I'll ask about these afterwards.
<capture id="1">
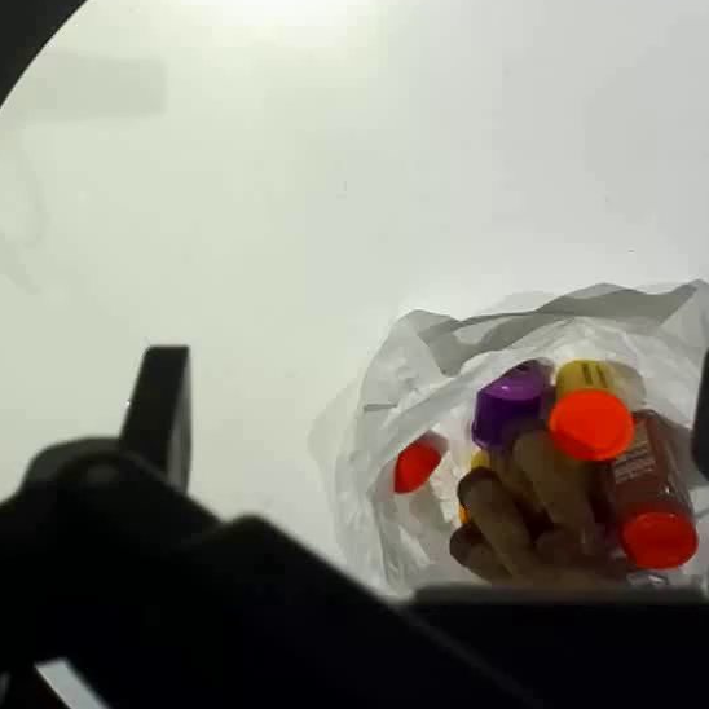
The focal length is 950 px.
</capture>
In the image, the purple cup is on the right.
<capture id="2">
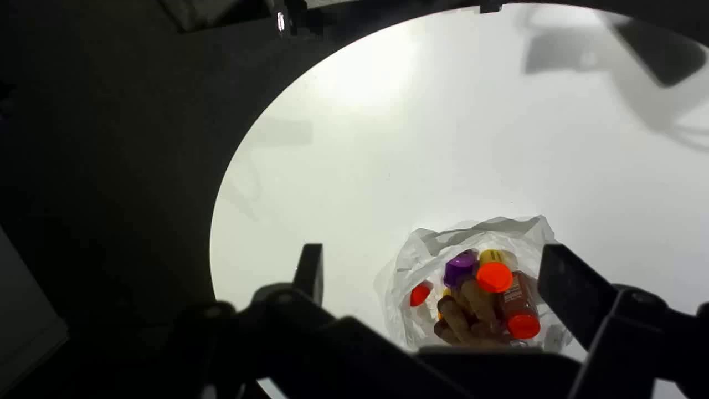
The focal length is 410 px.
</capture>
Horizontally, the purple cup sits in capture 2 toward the right.
